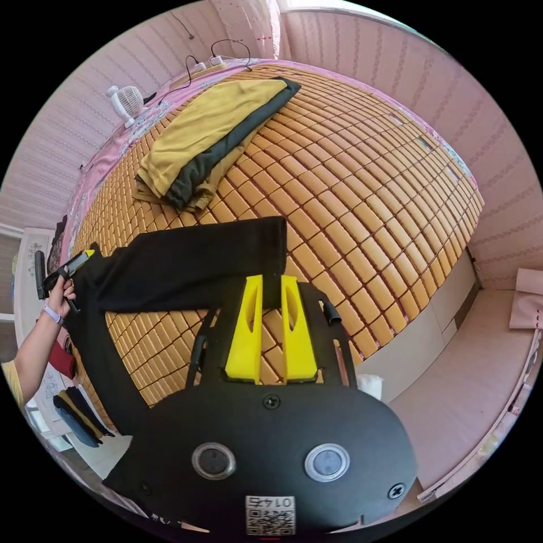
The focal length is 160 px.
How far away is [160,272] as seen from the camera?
0.193 meters

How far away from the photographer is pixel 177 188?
0.168 metres

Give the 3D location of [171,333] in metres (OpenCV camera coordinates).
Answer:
(-0.143, 0.081, 0.188)

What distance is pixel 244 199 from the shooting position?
179 mm

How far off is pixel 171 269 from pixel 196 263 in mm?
44

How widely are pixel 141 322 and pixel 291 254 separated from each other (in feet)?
0.845

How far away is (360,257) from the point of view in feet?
0.500

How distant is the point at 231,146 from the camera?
169 mm

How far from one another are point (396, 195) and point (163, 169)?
0.320 meters

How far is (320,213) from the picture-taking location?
16.3 cm

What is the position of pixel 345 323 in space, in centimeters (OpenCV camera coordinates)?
(7.6, 5.0, 15.0)

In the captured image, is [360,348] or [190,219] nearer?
[360,348]

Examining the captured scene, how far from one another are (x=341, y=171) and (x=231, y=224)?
15.5 cm

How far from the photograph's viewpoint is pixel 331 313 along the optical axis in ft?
0.264

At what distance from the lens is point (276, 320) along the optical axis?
0.540 ft

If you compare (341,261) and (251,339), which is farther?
(341,261)

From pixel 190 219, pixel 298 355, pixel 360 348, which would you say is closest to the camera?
pixel 298 355

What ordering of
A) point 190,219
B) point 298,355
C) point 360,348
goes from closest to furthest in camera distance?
point 298,355 < point 360,348 < point 190,219

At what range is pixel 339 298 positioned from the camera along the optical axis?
153 millimetres

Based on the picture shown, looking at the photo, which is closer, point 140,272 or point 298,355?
point 298,355

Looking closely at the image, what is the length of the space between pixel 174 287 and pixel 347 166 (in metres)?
0.275

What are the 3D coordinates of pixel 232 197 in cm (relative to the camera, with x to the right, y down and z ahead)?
(-5.1, -9.9, 18.2)

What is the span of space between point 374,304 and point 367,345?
0.150ft
